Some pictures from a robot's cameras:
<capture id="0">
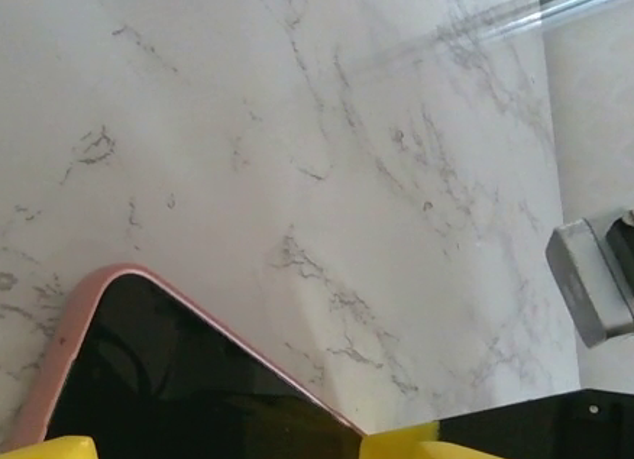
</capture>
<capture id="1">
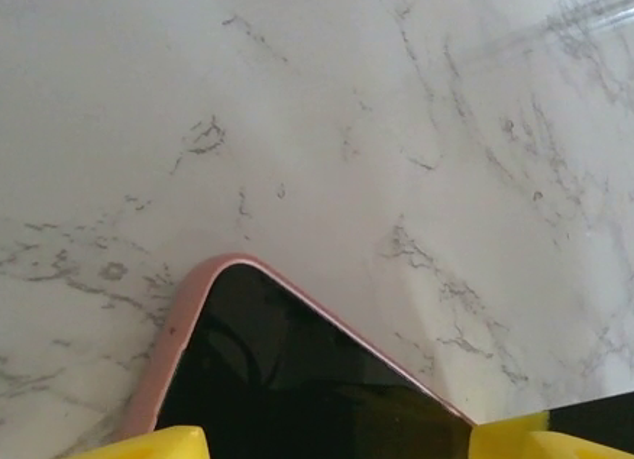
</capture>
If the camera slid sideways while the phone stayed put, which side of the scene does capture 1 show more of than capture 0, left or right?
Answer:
left
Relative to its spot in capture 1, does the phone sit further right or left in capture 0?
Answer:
left
